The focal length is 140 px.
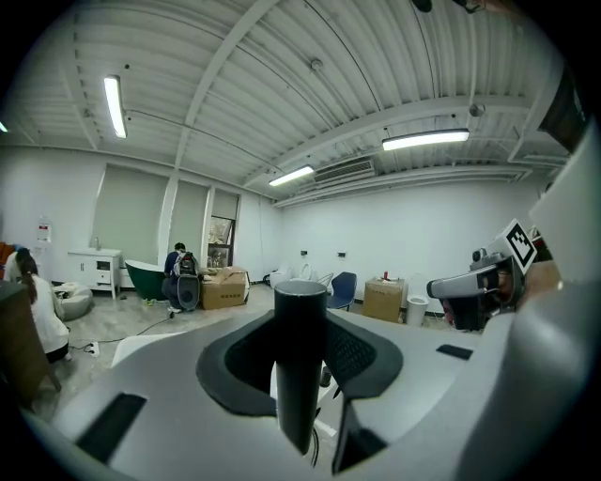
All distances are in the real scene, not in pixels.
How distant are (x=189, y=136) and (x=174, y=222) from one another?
5.920ft

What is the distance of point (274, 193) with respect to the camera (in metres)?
4.083

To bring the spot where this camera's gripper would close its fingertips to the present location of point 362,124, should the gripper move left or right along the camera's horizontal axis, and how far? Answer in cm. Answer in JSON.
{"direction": "right", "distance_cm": 82.1}

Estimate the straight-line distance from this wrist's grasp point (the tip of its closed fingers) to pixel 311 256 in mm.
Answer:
3648

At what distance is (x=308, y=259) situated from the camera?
3.780 meters

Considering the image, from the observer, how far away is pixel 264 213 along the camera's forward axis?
165.44 inches

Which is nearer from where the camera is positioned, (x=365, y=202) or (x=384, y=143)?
(x=384, y=143)

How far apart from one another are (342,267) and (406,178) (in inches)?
87.03

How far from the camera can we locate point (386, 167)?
233.5 cm

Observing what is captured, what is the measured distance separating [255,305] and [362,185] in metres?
3.088

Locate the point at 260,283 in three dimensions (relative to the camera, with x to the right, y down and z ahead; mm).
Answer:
(-1047, 1208, 4069)

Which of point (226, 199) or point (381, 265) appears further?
point (226, 199)

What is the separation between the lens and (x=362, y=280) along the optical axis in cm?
277.9

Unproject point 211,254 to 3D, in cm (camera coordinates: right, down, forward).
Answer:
(-212.7, 28.7, 328.1)

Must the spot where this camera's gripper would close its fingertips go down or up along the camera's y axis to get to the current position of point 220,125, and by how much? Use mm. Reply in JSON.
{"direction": "up", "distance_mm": 1794}

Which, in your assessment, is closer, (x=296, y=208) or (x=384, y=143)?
(x=384, y=143)

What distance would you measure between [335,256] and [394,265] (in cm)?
131.0

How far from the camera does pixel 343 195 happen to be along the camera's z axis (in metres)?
3.168

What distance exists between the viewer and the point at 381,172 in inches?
99.83

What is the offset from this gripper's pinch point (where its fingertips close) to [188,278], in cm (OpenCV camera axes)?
(-148.3, 43.8, 153.4)

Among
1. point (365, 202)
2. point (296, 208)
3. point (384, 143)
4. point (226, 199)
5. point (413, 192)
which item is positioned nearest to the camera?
point (384, 143)

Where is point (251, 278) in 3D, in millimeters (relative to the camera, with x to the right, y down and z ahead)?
(-1273, 1025, 3886)

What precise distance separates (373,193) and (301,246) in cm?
225.9

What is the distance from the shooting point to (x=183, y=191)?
8.674ft

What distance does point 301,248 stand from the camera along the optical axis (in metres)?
3.963

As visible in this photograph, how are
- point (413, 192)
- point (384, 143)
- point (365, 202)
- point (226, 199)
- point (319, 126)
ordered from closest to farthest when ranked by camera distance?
point (384, 143)
point (319, 126)
point (413, 192)
point (365, 202)
point (226, 199)

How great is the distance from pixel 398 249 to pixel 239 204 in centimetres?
389.1
